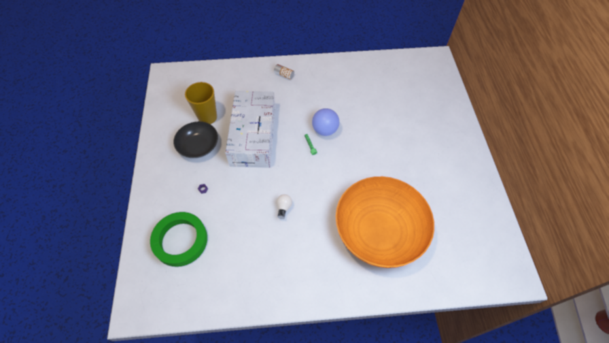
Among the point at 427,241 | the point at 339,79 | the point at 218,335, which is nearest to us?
the point at 427,241

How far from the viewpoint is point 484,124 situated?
958 mm

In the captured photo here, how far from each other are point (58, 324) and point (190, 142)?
0.947m

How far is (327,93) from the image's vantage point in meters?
1.033

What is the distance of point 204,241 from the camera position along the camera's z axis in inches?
31.66

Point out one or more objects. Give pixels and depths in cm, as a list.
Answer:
- bulb (283, 205): 83.4 cm
- ball (325, 122): 91.0 cm
- bowl (385, 222): 84.2 cm

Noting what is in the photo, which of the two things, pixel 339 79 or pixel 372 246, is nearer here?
pixel 372 246

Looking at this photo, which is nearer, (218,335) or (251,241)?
(251,241)

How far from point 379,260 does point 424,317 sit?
748 millimetres

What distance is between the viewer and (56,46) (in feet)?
6.839

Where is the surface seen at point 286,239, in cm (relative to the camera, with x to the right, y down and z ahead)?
(-3.8, 14.4, 82.6)

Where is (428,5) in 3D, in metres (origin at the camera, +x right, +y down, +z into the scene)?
(0.717, -0.956, 2.264)

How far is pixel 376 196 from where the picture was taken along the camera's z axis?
85.6 centimetres

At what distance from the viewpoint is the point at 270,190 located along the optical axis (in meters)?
0.886

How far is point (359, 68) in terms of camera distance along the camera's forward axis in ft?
3.543

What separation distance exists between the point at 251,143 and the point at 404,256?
0.406 meters

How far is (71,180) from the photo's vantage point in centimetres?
166.9

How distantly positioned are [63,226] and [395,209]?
4.485 feet
